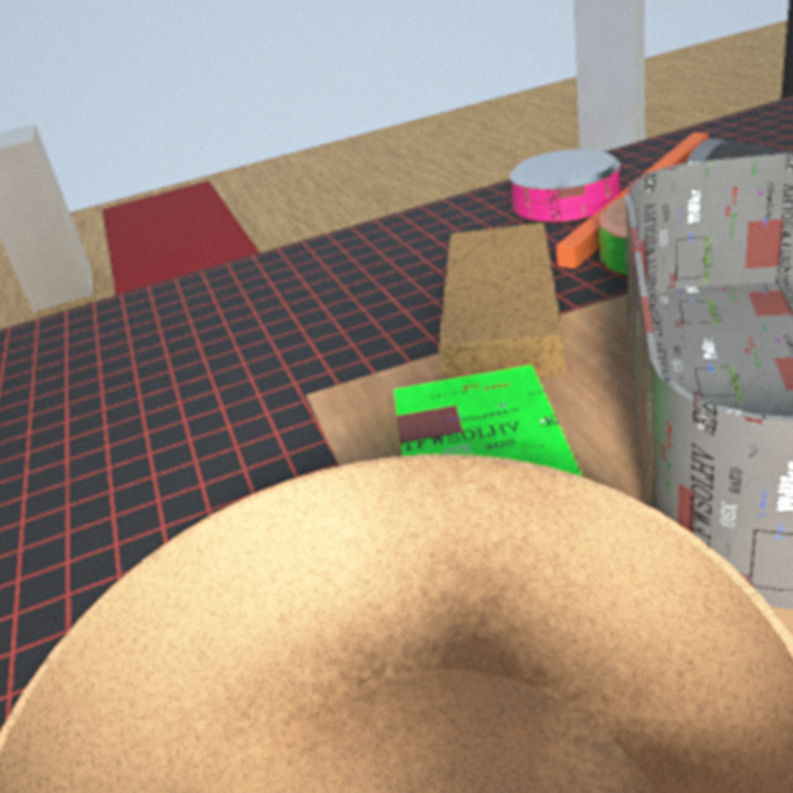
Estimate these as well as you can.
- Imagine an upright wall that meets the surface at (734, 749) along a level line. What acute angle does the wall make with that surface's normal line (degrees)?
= 73
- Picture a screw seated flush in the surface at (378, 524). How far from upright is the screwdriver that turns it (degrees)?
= 77
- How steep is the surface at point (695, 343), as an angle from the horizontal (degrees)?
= 0
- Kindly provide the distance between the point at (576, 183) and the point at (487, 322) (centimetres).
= 20.6
